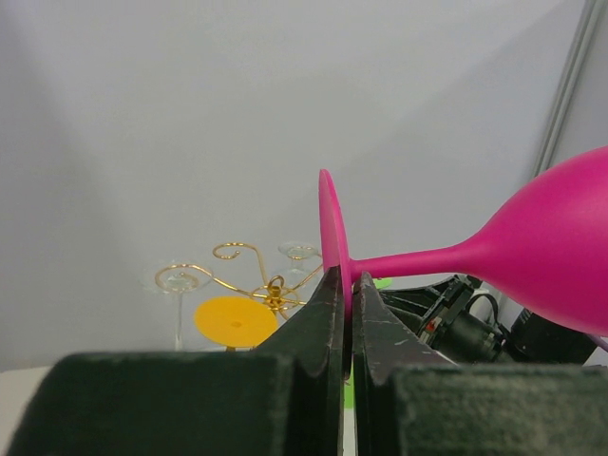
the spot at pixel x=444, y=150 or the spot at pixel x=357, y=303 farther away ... the spot at pixel x=444, y=150
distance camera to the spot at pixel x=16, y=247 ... 71 cm
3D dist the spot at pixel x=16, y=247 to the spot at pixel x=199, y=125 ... 35 cm
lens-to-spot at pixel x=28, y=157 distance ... 67 cm
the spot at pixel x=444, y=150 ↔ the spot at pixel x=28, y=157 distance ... 78 cm
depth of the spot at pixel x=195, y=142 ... 74 cm
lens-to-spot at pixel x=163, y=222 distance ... 77 cm
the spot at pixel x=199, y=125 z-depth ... 73 cm
